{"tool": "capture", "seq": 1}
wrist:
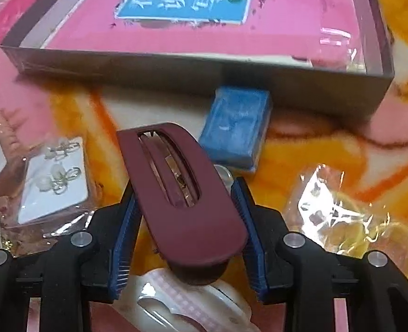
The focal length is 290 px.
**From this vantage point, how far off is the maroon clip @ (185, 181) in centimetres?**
roughly 11 centimeters

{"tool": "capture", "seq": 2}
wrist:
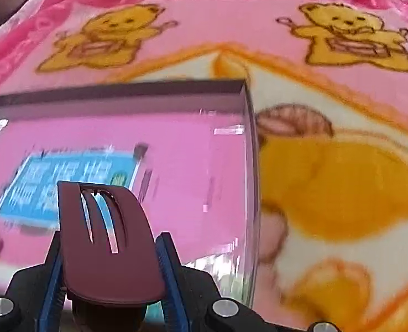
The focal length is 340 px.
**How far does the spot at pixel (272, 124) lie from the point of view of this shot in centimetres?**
roughly 32 centimeters

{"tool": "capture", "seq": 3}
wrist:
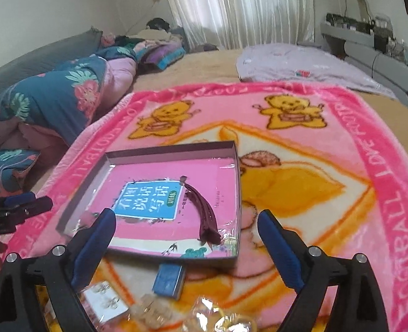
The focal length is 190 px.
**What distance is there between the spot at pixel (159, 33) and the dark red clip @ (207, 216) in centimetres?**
roughly 245 centimeters

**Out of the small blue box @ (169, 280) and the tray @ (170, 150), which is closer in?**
the small blue box

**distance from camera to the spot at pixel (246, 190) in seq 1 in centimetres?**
roughly 11 centimeters

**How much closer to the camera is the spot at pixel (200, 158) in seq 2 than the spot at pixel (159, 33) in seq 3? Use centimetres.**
160 centimeters

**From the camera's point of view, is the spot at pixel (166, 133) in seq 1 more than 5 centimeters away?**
yep

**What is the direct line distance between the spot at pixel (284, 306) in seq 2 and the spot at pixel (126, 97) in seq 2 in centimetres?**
roughly 25 centimeters

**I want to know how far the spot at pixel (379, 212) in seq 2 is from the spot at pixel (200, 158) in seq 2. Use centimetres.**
roughly 16 centimeters

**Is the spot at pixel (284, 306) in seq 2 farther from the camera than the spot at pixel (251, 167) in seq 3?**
nope

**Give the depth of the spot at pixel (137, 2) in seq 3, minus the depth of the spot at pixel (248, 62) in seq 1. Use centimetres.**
170 centimeters

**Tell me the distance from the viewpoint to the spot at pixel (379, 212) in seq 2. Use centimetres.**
roughly 25 centimeters

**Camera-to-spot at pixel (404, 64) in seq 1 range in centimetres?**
roughly 17 centimeters

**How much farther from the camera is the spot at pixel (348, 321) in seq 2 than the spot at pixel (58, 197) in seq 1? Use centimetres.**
7 centimeters

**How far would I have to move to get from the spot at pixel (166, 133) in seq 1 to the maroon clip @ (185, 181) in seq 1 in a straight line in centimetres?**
roughly 3 centimeters

